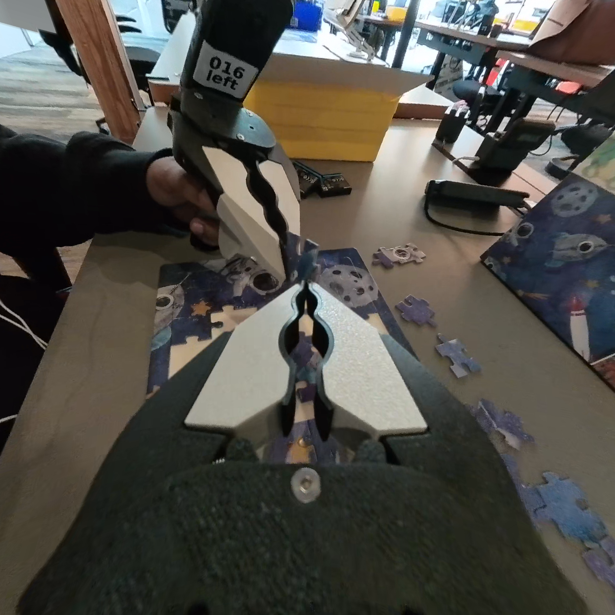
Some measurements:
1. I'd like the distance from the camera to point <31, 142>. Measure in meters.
approximately 0.257 m
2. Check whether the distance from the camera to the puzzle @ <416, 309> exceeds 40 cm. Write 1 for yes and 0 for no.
0
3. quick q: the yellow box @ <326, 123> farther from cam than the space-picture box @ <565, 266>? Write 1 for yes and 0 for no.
1
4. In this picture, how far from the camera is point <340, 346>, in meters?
approximately 0.090 m
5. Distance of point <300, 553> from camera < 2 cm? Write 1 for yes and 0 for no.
0
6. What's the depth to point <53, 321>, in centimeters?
approximately 22.8 cm
